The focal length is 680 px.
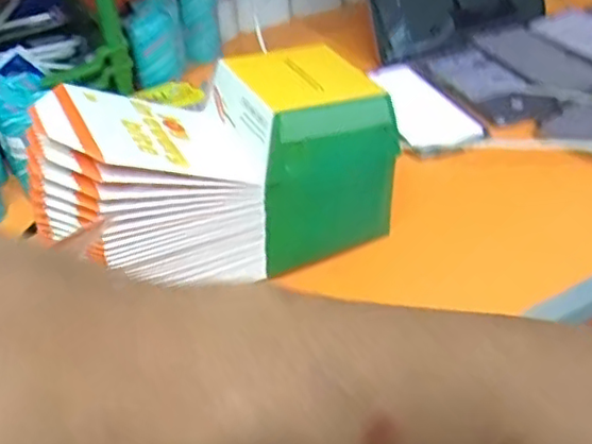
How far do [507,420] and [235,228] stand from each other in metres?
0.261

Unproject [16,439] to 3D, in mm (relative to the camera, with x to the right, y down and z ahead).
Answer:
(-65, 51, 157)

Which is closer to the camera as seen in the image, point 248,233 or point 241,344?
point 241,344

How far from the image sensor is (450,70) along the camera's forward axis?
0.728m

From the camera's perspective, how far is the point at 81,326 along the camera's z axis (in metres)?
0.171

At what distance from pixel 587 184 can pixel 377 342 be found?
17.51 inches

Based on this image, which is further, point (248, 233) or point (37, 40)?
point (37, 40)

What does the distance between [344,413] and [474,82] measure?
1.846ft

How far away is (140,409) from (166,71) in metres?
0.596

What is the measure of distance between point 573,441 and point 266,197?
25.8 centimetres

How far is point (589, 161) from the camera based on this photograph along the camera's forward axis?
1.918ft

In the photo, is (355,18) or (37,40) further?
(355,18)

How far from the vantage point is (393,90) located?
28.97 inches

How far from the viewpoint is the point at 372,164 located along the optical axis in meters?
0.475

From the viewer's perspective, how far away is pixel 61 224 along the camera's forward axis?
419 mm

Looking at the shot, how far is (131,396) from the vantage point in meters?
0.169

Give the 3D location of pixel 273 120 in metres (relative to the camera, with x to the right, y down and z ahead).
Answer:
(-0.014, -0.064, 0.430)

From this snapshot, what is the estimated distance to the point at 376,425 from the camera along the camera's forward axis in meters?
0.203

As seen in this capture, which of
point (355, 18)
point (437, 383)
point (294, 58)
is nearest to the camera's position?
point (437, 383)

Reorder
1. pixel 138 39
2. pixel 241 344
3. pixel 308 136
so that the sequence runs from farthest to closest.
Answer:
pixel 138 39
pixel 308 136
pixel 241 344

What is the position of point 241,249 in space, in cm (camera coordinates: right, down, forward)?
(-3.8, 1.9, 47.1)

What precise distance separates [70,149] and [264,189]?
125mm

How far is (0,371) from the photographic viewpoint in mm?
156
